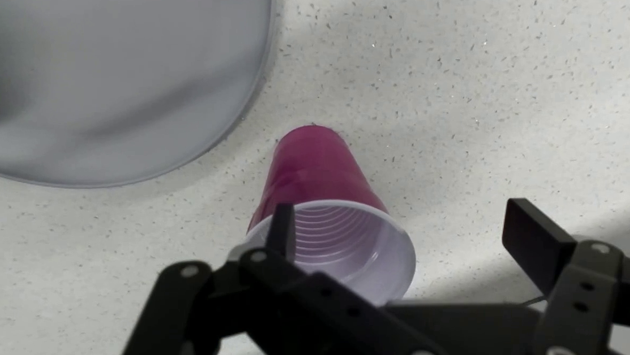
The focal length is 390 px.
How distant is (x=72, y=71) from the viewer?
9.68 inches

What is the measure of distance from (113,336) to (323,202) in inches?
12.93

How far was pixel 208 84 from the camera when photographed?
0.830 feet

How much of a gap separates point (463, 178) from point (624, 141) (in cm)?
13.3

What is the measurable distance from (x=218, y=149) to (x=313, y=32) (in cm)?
10.8

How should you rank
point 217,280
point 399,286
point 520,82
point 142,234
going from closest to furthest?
1. point 217,280
2. point 399,286
3. point 520,82
4. point 142,234

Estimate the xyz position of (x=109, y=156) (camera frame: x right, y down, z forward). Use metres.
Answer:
(-0.143, -0.015, 0.275)

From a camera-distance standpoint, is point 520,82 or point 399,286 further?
point 520,82

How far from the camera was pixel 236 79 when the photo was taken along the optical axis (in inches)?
9.85

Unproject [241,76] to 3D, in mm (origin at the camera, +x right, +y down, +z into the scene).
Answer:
(-47, -64, 248)

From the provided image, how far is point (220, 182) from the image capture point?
302mm

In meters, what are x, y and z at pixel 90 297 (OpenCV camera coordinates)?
(-0.201, 0.108, 0.358)

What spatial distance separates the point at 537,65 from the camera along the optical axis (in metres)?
0.27

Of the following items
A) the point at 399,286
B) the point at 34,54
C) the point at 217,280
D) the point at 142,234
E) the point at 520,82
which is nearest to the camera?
the point at 217,280

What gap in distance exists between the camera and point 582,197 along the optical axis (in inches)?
13.26

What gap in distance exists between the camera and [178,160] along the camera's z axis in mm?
276

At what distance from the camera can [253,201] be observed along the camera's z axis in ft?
1.03

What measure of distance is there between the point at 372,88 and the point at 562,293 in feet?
0.67

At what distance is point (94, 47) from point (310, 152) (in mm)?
145

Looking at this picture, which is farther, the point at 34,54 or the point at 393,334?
the point at 34,54

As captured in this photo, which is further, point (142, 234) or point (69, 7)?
point (142, 234)

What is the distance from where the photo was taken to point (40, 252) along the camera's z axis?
0.33m

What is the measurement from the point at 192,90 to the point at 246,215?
112mm
